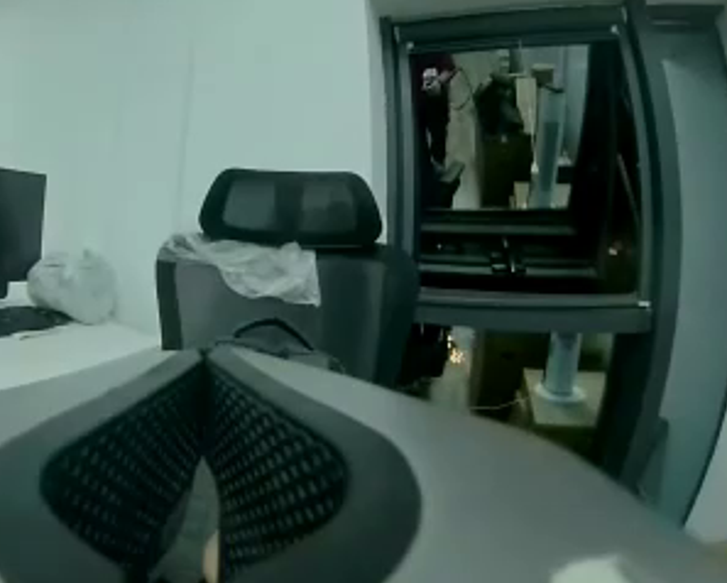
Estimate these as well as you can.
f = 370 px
Prompt: Distance of the surface at (250, 231) relative to the chair at pixel (290, 211), in centimeters? Round it. Leave out the unit.
Response: 9

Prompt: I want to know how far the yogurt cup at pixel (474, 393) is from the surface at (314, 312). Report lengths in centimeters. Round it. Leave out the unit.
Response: not in the image

